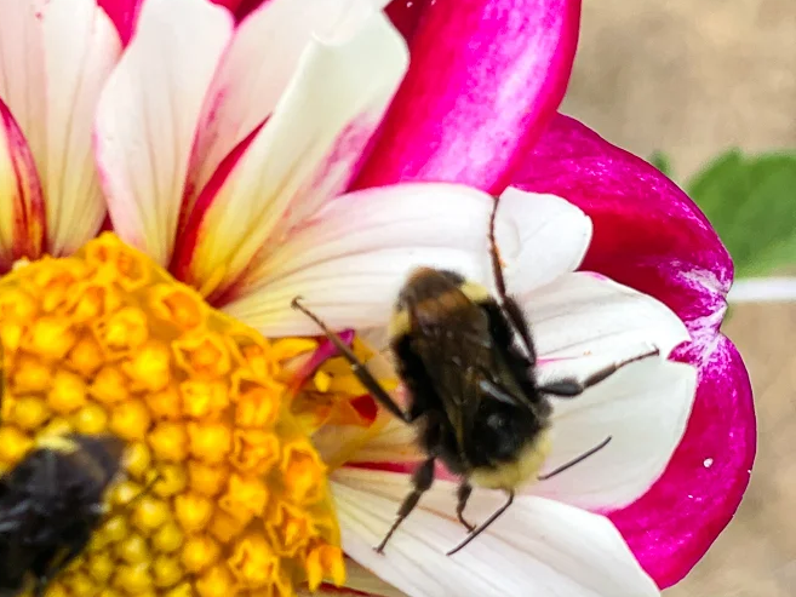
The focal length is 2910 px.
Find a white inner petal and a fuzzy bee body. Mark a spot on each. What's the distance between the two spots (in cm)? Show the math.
White inner petal: pixel (43, 64), depth ≈ 17.2 cm
Fuzzy bee body: pixel (470, 389), depth ≈ 16.9 cm
Difference across the image ≈ 3.1 cm
Depth difference = 17.2 - 16.9 = 0.3 cm
Total distance = sqrt(difference across the image^2 + depth difference^2) = sqrt(3.1^2 + 0.3^2) = 3.1 cm
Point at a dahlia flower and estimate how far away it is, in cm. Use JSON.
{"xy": [57, 291], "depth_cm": 17.5}
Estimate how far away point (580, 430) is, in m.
0.175
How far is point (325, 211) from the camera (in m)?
0.173
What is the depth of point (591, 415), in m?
0.174
